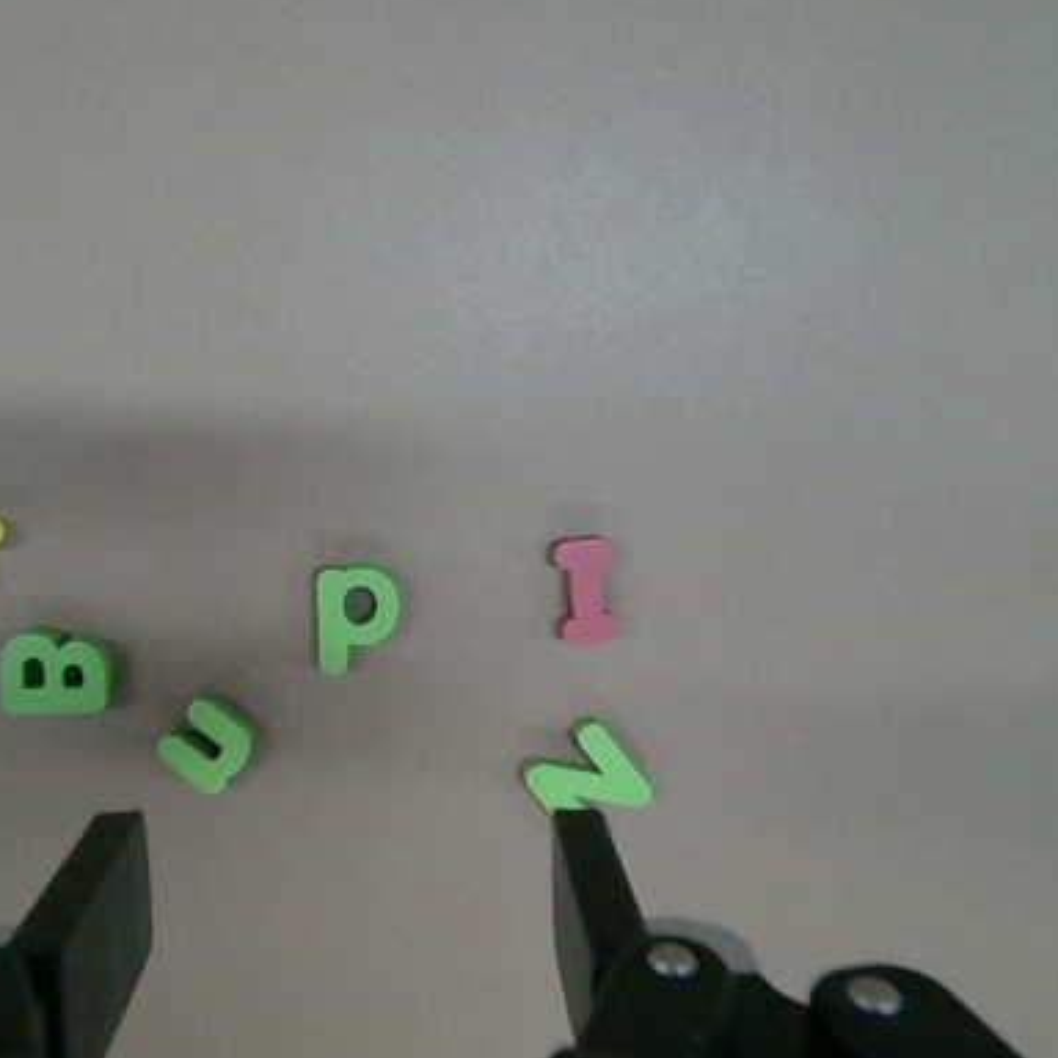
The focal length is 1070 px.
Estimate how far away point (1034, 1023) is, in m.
0.348
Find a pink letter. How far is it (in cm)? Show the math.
Pixel: (582, 557)
Edges: (581, 539), (589, 643)
Span in pixels = √((589 - 581)² + (643 - 539)²) = 104 px
Actual span ≈ 3.2 cm
Depth = focal length · actual span / span in pixels = 1070 · 3.2 / 104 = 32.9 cm
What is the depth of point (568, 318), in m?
0.316
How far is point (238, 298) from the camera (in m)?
0.312
